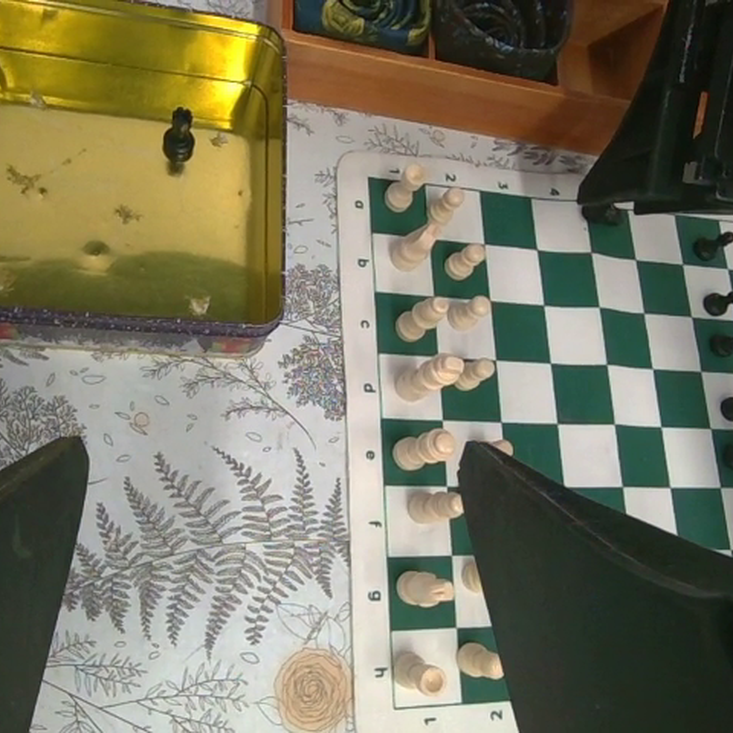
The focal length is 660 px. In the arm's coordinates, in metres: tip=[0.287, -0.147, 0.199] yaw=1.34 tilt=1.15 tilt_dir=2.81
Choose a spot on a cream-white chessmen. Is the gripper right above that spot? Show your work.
Cream-white chessmen: at (402, 190)
Spot straight below the gripper: (193, 508)
Gap right in the picture ≈ 0.114 m
Gap up in the picture ≈ 0.185 m
Picture right, in the arm's axes = (cos(yaw), sin(yaw)) = (cos(1.34), sin(1.34)) = (0.229, 0.973)
Picture up, in the arm's axes = (-sin(yaw), cos(yaw)) = (-0.973, 0.229)
Move = gap right × picture right + gap up × picture up = 0.114 × (0.229, 0.973) + 0.185 × (-0.973, 0.229) = (-0.154, 0.153) m
New position = tip + move = (0.287, -0.147) + (-0.154, 0.153) = (0.133, 0.006) m
Length of the move = √((-0.154)² + 0.153²) = 0.217 m
Lined up (within 0.02 m)? 0.217 ≥ 0.02, so no
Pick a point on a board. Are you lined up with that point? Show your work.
Board: at (603, 393)
Spot straight below the gripper: (193, 508)
Gap right in the picture ≈ 0.246 m
Gap up in the picture ≈ 0.073 m
Picture right, in the arm's axes = (cos(yaw), sin(yaw)) = (cos(1.34), sin(1.34)) = (0.229, 0.973)
Picture up, in the arm's axes = (-sin(yaw), cos(yaw)) = (-0.973, 0.229)
Move = gap right × picture right + gap up × picture up = 0.246 × (0.229, 0.973) + 0.073 × (-0.973, 0.229) = (-0.015, 0.256) m
New position = tip + move = (0.287, -0.147) + (-0.015, 0.256) = (0.272, 0.109) m
Length of the move = √((-0.015)² + 0.256²) = 0.256 m
Lined up (within 0.02 m)? 0.256 ≥ 0.02, so no
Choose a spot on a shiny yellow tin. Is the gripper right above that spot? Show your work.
Shiny yellow tin: at (90, 243)
Spot straight below the gripper: (193, 508)
Gap right in the picture ≈ -0.060 m
Gap up in the picture ≈ 0.136 m
Picture right, in the arm's axes = (cos(yaw), sin(yaw)) = (cos(1.34), sin(1.34)) = (0.229, 0.973)
Picture up, in the arm's axes = (-sin(yaw), cos(yaw)) = (-0.973, 0.229)
Move = gap right × picture right + gap up × picture up = -0.060 × (0.229, 0.973) + 0.136 × (-0.973, 0.229) = (-0.146, -0.027) m
New position = tip + move = (0.287, -0.147) + (-0.146, -0.027) = (0.141, -0.174) m
Length of the move = √((-0.146)² + (-0.027)²) = 0.148 m
Lined up (within 0.02 m)? 0.148 ≥ 0.02, so no
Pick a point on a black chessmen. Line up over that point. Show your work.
Black chessmen: at (716, 301)
Spot straight below the gripper: (193, 508)
Gap right in the picture ≈ 0.336 m
Gap up in the picture ≈ 0.139 m
Picture right, in the arm's axes = (cos(yaw), sin(yaw)) = (cos(1.34), sin(1.34)) = (0.229, 0.973)
Picture up, in the arm's axes = (-sin(yaw), cos(yaw)) = (-0.973, 0.229)
Move = gap right × picture right + gap up × picture up = 0.336 × (0.229, 0.973) + 0.139 × (-0.973, 0.229) = (-0.058, 0.359) m
New position = tip + move = (0.287, -0.147) + (-0.058, 0.359) = (0.229, 0.212) m
Length of the move = √((-0.058)² + 0.359²) = 0.364 m
Lined up before the move (within 0.02 m)? 0.364 ≥ 0.02, so no
